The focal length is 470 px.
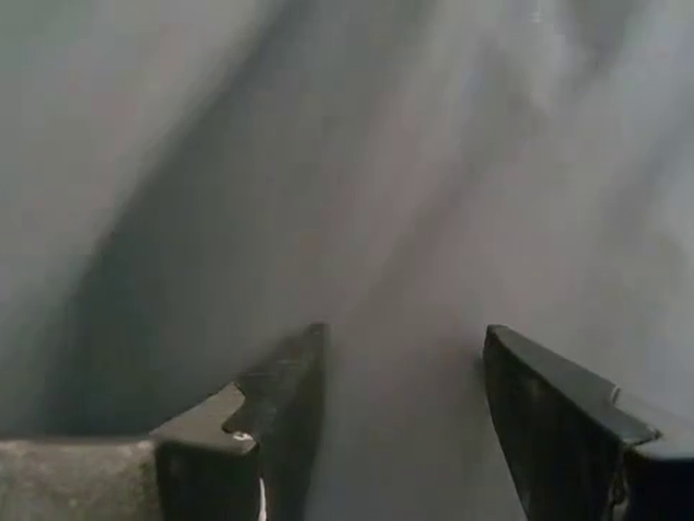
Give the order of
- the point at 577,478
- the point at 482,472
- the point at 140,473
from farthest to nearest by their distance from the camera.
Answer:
the point at 482,472 > the point at 577,478 > the point at 140,473

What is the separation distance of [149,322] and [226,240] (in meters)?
0.027

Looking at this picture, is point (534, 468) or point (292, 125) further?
point (292, 125)

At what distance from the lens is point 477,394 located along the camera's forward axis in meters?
0.109

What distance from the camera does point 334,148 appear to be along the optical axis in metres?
0.129

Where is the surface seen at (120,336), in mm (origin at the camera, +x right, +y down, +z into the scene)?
(-53, 18, 110)

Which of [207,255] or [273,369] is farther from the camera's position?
[207,255]

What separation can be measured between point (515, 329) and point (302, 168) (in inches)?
2.73

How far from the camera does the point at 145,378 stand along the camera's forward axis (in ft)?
0.349

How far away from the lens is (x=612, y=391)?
71 millimetres

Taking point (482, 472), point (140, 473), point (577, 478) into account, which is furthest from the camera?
point (482, 472)

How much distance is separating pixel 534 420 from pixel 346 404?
0.043 meters

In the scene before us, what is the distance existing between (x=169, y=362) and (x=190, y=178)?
4.8 centimetres

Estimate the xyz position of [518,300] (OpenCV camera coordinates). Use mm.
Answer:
(44, 10, 119)

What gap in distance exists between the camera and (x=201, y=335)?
0.368ft

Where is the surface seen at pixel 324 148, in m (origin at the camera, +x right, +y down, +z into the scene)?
(-0.006, -0.031, 0.129)

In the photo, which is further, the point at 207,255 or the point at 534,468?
the point at 207,255

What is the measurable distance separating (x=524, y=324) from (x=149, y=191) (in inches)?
4.04

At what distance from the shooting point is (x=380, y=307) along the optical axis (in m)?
0.116

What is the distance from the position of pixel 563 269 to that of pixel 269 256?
3.03 inches

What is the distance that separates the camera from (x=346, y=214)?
0.407 ft

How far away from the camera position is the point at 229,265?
11.8 centimetres

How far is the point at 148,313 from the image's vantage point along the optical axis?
113mm
